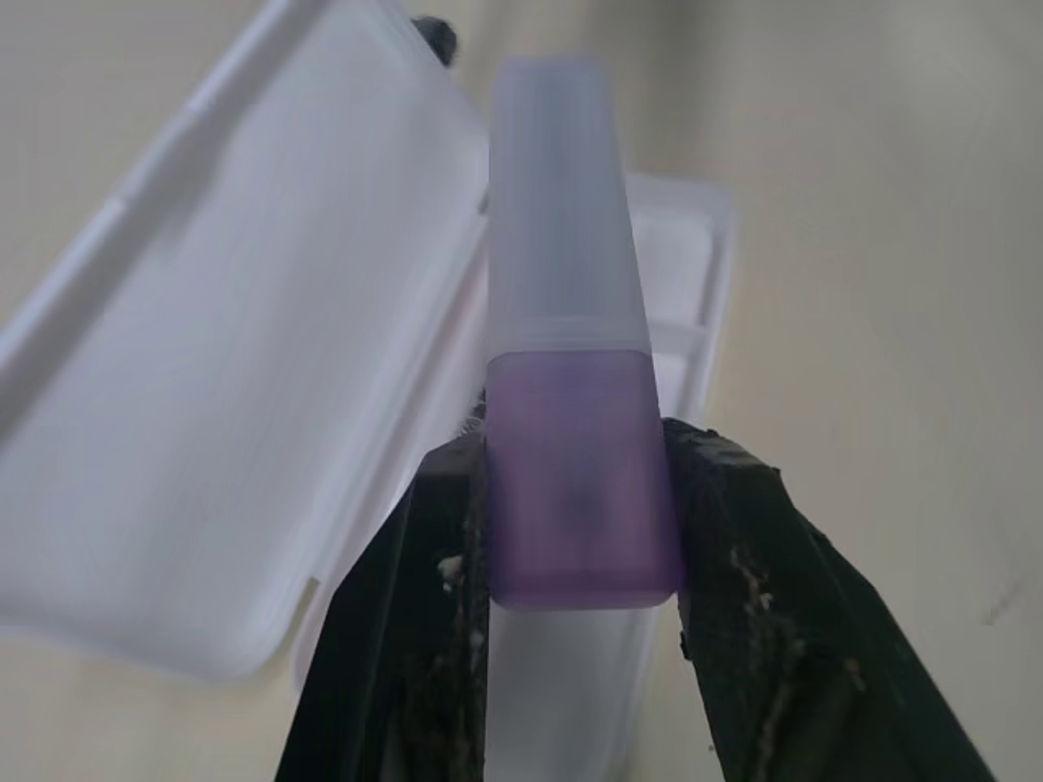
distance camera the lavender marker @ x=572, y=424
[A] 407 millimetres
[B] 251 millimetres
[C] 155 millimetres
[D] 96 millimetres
[D]
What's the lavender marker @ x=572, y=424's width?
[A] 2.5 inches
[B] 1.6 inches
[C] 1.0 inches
[C]
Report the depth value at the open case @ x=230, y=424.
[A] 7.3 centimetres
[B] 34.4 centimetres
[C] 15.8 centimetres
[C]
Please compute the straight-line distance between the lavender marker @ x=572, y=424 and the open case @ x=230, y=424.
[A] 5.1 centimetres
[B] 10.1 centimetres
[B]
